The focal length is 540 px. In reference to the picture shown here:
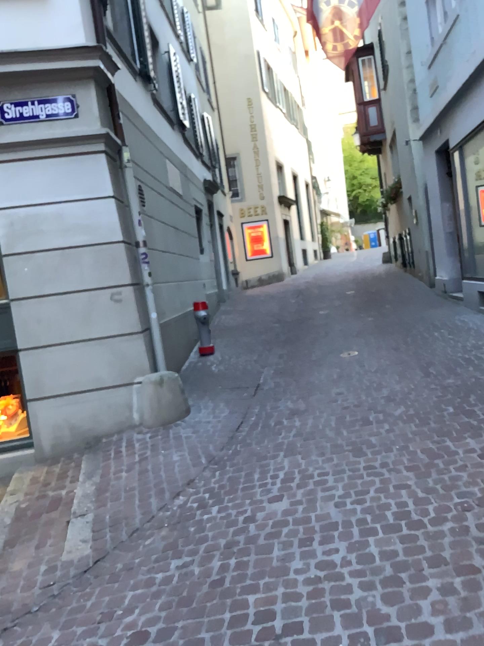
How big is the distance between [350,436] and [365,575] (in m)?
1.62

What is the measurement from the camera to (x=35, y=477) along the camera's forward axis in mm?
4582

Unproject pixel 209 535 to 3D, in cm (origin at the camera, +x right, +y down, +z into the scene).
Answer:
(-17, 120, 298)

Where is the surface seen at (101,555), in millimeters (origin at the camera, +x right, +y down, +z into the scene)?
(-796, 1359, 3088)

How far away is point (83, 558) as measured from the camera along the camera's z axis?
3.12m

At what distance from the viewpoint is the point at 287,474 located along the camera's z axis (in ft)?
11.5

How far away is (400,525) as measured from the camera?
2615mm

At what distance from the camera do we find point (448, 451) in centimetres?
328

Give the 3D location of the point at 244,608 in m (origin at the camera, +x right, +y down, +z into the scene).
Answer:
(0.02, 1.21, 2.26)

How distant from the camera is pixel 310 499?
10.1ft

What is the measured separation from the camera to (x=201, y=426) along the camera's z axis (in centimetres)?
480

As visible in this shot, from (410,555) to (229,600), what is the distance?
81 centimetres

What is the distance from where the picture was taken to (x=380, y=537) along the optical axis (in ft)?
8.36

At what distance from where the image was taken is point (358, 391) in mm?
4840

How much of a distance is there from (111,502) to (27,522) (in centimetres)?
62
